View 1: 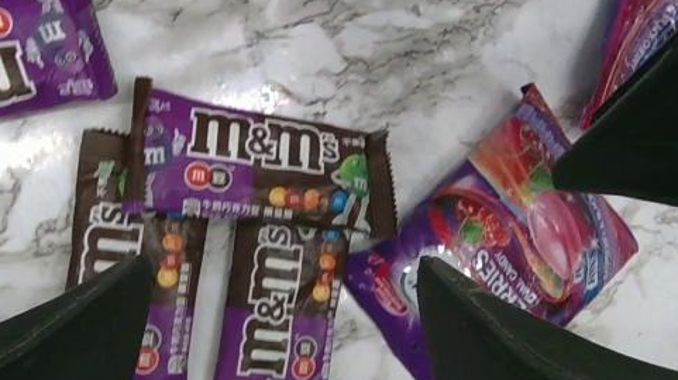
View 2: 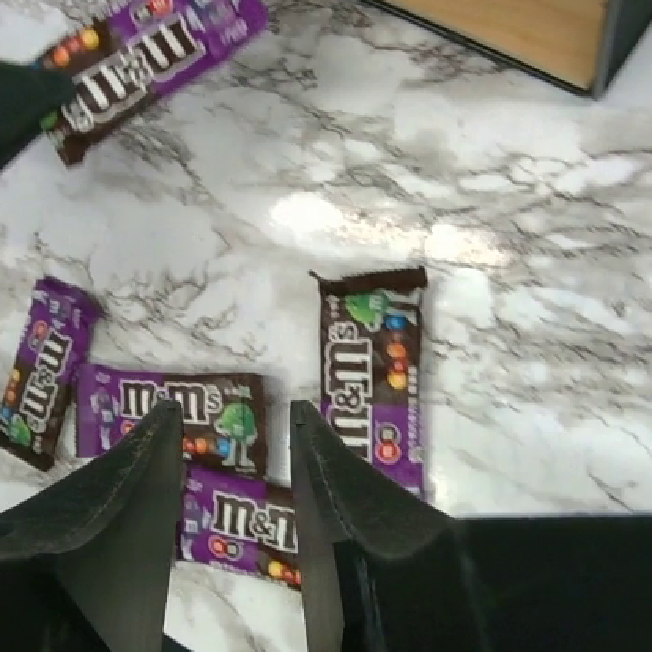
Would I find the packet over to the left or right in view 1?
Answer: left
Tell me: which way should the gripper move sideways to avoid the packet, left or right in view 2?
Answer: right
